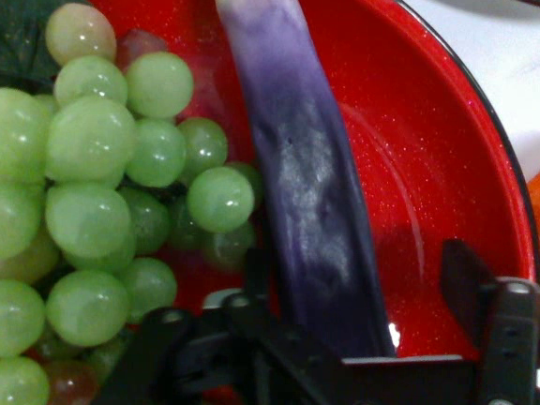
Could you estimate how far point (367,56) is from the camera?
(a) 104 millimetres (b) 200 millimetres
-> (b)
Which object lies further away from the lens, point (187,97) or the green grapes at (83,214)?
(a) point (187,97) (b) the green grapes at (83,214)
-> (a)
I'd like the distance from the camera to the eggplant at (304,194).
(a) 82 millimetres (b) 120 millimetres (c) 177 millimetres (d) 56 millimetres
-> (c)
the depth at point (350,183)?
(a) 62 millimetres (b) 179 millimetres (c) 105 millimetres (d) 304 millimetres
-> (b)
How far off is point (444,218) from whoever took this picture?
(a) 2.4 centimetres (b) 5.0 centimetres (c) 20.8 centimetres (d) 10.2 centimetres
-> (c)
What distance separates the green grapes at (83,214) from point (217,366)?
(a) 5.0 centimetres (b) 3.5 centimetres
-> (a)
